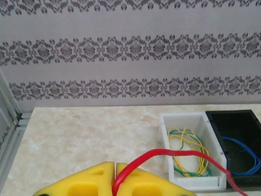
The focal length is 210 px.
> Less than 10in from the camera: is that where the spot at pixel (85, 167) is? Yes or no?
no
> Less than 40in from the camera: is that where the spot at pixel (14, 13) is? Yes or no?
yes
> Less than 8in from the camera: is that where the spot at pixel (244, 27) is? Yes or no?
no
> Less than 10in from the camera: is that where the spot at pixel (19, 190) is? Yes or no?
no
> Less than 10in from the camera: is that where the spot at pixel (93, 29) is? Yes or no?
no
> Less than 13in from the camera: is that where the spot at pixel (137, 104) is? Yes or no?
no
